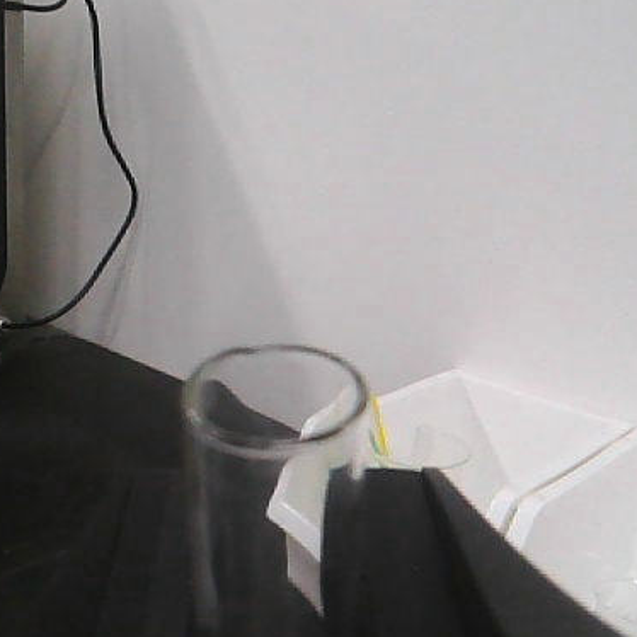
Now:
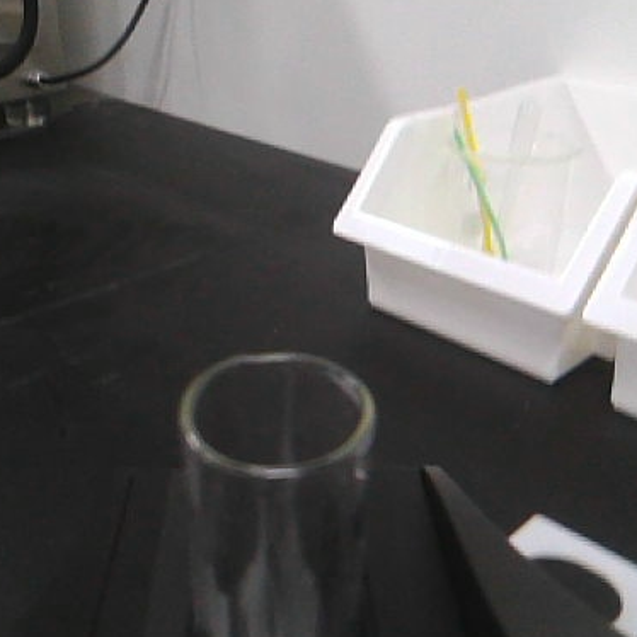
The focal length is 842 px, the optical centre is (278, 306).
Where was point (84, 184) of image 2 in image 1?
[38, 433]
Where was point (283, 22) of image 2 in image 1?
[226, 292]
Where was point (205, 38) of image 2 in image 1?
[155, 294]
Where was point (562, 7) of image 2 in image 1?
[459, 317]
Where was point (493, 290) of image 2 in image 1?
hidden
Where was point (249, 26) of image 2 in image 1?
[196, 290]
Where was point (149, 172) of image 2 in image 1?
[98, 421]
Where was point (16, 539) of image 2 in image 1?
out of view
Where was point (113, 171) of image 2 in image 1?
[65, 418]
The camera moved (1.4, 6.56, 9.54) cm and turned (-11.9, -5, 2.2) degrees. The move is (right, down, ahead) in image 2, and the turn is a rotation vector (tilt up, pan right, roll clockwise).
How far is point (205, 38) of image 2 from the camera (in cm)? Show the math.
Match in image 1: (155, 294)
Lens distortion: small
With the camera's turn undone = (155, 294) rotated by (11.9, 5, -2.2) degrees = (224, 120)
Shift in y = 120 − 38 = 82 px
Pixels from centre = 120 − 306 = -186 px
Depth = (focal length × move down − pixels from centre × move ahead) / shift = (842 × 6.56 − (-186) × 9.54) / 82 = (5523.52 − (-1774.44)) / 82 = 7297.96 / 82 = 89.0 cm
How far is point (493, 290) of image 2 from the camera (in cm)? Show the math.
Match in image 1: hidden, so can't triangulate
Depth ≈ 43.4 cm
